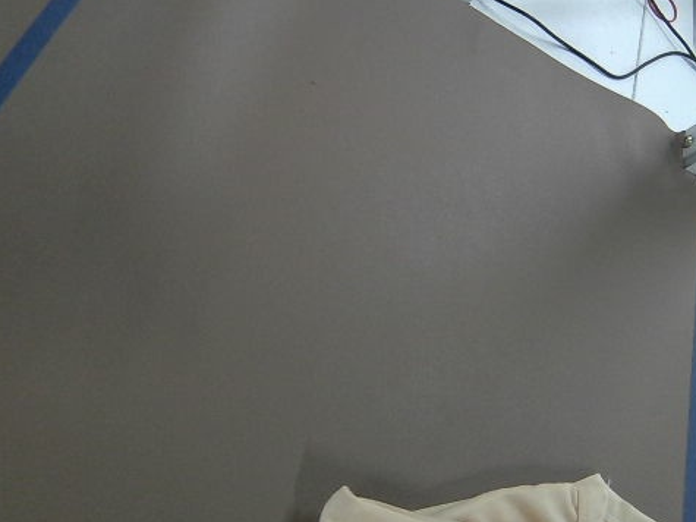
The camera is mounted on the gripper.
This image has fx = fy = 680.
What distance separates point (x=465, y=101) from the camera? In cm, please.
approx. 40.2 cm
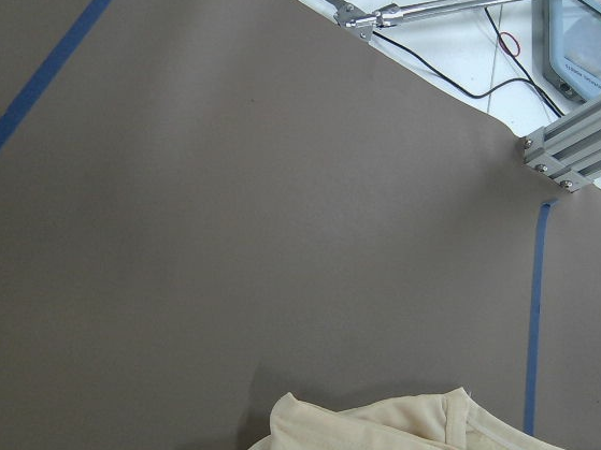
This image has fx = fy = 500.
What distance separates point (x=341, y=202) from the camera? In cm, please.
approx. 36.5 cm
